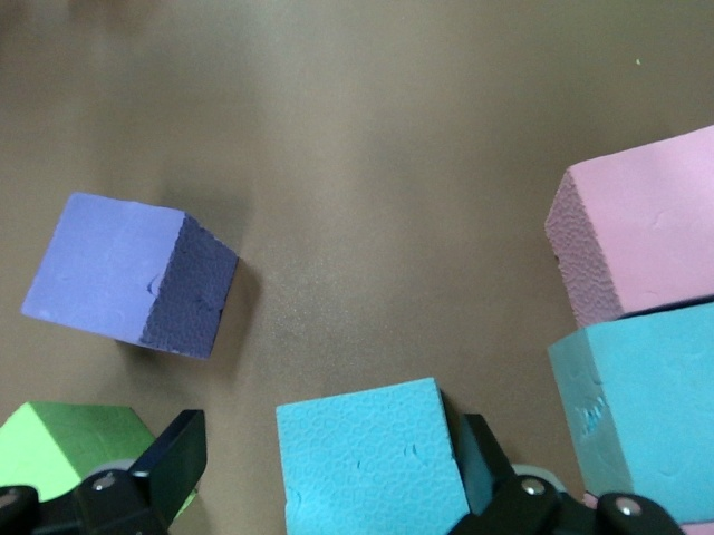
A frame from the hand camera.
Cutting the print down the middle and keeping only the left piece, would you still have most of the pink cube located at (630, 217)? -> no
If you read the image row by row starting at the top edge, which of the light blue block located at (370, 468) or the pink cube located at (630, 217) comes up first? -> the pink cube
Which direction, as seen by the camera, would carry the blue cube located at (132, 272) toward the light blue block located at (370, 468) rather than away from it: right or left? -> right
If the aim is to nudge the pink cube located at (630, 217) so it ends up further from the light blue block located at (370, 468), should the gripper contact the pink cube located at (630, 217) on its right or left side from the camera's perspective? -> left
